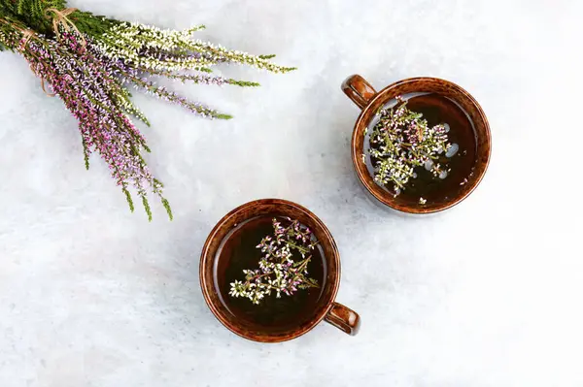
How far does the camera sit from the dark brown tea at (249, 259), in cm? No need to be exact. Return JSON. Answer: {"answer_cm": 60}
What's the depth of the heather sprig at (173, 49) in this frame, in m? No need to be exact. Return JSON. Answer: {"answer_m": 0.60}
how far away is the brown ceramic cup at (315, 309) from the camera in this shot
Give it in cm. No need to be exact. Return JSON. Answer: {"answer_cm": 59}
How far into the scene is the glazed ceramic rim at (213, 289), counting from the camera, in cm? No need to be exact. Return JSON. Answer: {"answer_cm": 59}
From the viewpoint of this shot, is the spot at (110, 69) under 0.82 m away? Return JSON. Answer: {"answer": true}
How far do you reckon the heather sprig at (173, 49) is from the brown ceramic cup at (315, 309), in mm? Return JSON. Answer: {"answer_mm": 189}
